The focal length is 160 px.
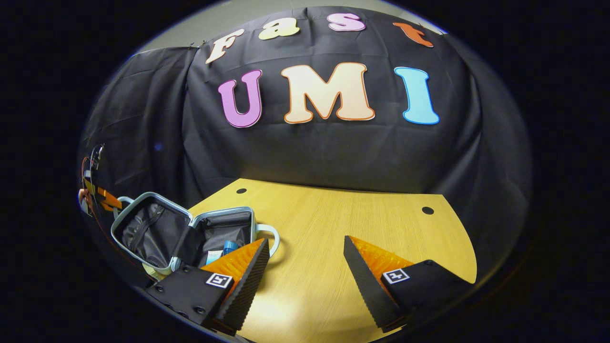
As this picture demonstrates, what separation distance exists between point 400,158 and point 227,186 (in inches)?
34.33

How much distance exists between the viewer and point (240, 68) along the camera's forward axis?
1.791 ft

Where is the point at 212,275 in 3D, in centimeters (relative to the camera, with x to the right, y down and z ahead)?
(-5.9, 7.1, 6.2)

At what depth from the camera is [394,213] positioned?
0.466m

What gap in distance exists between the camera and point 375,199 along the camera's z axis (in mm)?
564

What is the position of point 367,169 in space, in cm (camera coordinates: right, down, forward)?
(25.6, -3.4, 58.7)

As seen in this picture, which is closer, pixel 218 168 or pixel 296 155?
pixel 296 155

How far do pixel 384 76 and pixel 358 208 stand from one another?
619 mm

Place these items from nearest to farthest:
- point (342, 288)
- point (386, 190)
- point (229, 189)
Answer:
point (342, 288) < point (386, 190) < point (229, 189)

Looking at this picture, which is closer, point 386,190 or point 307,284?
point 307,284

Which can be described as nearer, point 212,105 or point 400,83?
point 400,83

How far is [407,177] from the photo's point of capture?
0.541 m

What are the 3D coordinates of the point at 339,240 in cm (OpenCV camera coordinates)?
(9.7, 20.9, 39.7)

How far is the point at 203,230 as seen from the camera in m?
0.404

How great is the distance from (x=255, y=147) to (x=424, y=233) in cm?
79.9

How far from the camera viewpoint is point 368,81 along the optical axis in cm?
45.6

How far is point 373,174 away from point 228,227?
1.969 feet

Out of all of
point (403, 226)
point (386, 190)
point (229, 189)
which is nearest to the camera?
point (403, 226)

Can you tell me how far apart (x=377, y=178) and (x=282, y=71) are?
26.75 inches

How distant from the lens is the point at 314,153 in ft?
2.065

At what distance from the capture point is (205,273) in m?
0.062

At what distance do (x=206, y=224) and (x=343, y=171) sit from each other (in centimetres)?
58.1

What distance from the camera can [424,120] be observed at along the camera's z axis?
432mm
